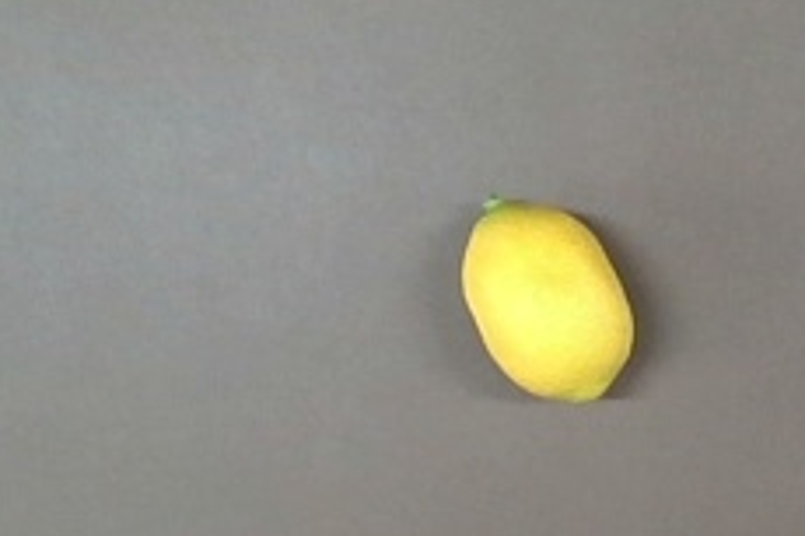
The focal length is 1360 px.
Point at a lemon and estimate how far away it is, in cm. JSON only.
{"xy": [544, 296], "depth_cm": 54.0}
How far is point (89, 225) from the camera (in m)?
0.60
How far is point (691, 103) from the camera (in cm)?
58.9
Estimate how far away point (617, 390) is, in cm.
60.5
